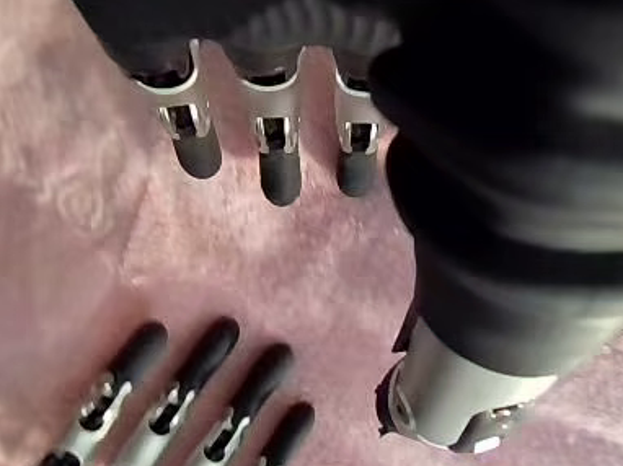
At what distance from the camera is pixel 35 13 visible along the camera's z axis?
0.549 feet

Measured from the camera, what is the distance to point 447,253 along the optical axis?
6.9 cm

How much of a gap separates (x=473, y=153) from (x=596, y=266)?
0.075 ft

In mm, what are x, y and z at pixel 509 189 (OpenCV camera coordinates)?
(23, -5, 55)

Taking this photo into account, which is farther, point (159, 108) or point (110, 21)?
point (159, 108)

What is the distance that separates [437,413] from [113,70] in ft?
0.49

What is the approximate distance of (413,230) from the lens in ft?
0.24

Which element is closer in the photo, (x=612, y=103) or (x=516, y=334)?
(x=612, y=103)

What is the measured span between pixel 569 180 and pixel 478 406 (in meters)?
0.07

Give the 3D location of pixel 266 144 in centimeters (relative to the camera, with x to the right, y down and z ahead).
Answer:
(-1.3, -2.7, 15.3)

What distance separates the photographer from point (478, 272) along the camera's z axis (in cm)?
6.7

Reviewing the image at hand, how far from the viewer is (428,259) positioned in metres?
0.07

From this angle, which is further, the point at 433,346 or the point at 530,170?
the point at 433,346

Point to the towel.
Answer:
[18, 235]

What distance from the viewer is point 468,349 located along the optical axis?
8.4 centimetres

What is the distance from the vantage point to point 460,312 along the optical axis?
0.256 ft

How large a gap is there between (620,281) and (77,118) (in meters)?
0.17

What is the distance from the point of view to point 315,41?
0.08 metres
